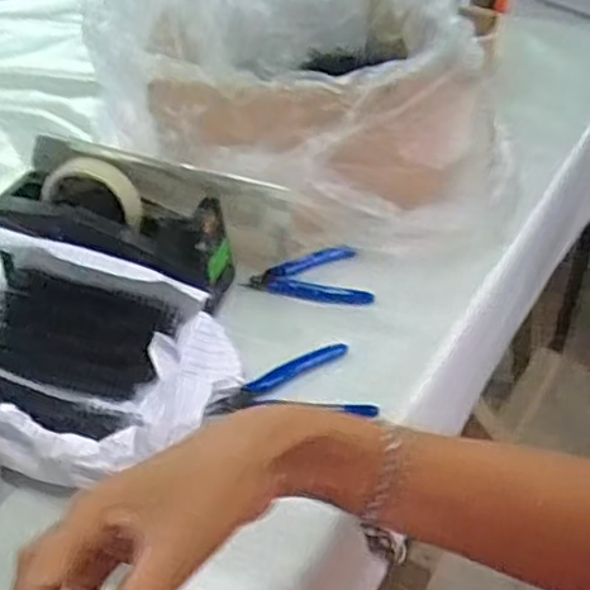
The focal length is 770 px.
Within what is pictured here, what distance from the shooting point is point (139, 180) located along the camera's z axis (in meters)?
0.661

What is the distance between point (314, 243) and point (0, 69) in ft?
2.187

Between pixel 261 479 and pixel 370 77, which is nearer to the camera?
pixel 261 479

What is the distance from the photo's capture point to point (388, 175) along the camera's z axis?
65.8 cm

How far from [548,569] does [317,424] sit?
0.472ft

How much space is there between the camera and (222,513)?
0.326 m

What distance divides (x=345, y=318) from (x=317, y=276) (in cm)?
5.1

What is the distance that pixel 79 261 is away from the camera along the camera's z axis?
63.0cm

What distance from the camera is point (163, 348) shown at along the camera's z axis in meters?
0.563

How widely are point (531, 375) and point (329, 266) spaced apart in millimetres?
845

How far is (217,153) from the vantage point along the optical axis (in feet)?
2.170

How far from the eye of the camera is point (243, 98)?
2.109ft

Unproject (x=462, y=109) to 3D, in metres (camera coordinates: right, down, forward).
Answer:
(0.138, -0.153, 0.643)

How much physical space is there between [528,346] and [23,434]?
1.085m

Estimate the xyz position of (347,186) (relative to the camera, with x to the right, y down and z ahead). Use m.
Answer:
(0.045, -0.093, 0.667)

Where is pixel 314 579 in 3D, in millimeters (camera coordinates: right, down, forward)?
(12, 178, 480)

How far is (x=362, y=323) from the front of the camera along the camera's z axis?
65.3cm

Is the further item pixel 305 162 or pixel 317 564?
pixel 305 162

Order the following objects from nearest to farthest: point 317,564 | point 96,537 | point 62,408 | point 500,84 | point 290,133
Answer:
point 96,537 < point 317,564 < point 62,408 < point 290,133 < point 500,84

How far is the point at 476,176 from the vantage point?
26.41 inches

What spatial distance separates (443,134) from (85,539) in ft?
1.465

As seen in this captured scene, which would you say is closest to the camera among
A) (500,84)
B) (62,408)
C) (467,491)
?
(467,491)

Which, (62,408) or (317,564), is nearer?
(317,564)
